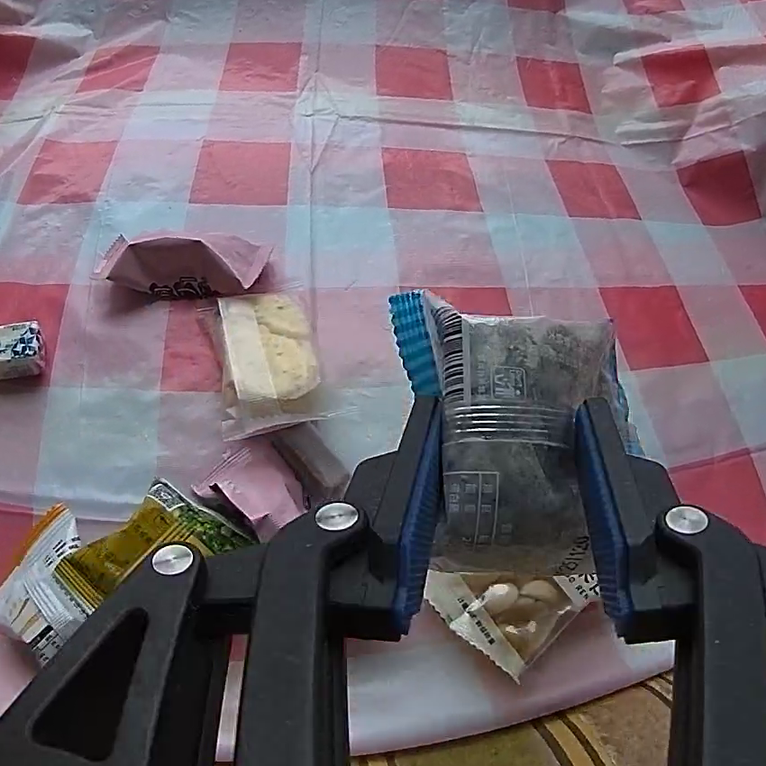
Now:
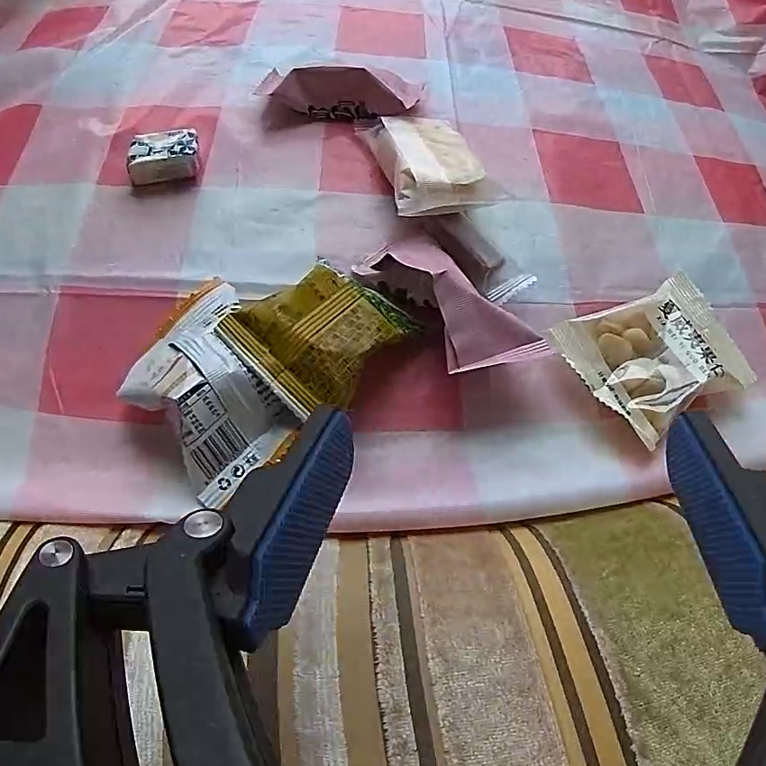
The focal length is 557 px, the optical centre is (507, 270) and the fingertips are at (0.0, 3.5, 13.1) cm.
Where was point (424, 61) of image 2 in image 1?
[284, 208]
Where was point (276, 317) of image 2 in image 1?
[104, 567]
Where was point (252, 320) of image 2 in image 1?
[84, 568]
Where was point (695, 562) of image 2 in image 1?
out of view
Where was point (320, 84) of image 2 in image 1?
[158, 260]
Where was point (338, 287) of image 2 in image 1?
[167, 525]
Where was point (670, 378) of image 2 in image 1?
[544, 598]
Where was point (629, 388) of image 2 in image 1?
[494, 613]
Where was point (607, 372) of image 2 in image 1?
[469, 597]
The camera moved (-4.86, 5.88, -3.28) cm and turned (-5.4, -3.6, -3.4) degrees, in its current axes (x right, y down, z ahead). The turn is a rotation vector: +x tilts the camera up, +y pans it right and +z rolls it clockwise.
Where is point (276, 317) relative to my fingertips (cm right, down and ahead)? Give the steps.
Same point in image 1: (104, 567)
Lens distortion: too large to triangulate
Depth ≈ 17.1 cm
Right of the camera ≈ -7.6 cm
Down from the camera ≈ 1.5 cm
From the fingertips = (right, down, depth) − fingertips = (-7.6, 1.5, 17.1) − (0.0, 3.5, 13.1) = (-7.6, -2.0, 4.0) cm
Between the fingers? no
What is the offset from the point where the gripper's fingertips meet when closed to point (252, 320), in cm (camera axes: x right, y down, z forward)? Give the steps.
Same point in image 1: (84, 568)
Lens distortion: too large to triangulate
Depth ≈ 16.9 cm
Right of the camera ≈ -8.4 cm
Down from the camera ≈ 1.6 cm
From the fingertips = (right, down, depth) − fingertips = (-8.4, 1.6, 16.9) − (0.0, 3.5, 13.1) = (-8.4, -1.9, 3.8) cm
Between the fingers? no
